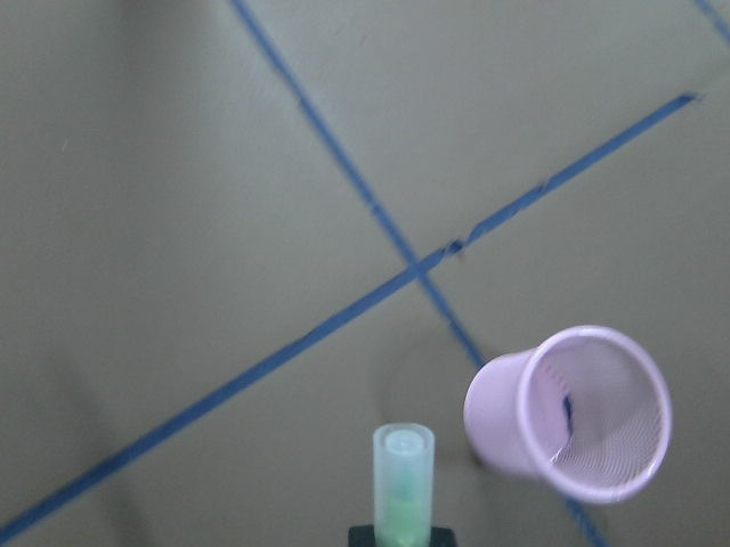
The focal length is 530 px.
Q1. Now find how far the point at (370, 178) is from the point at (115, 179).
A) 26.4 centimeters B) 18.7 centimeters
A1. B) 18.7 centimeters

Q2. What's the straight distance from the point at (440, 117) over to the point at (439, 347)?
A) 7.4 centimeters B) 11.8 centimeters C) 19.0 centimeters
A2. C) 19.0 centimeters

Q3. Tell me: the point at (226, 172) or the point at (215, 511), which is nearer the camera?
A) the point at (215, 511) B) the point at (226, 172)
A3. A) the point at (215, 511)

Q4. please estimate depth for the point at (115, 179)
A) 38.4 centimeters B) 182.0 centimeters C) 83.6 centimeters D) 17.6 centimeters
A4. A) 38.4 centimeters

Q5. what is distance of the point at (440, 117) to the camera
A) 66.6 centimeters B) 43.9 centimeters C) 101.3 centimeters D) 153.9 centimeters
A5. B) 43.9 centimeters

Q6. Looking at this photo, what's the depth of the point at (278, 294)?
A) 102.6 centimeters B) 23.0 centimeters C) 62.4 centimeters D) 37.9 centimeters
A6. D) 37.9 centimeters

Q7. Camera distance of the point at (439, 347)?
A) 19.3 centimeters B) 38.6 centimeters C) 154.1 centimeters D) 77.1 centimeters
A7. B) 38.6 centimeters

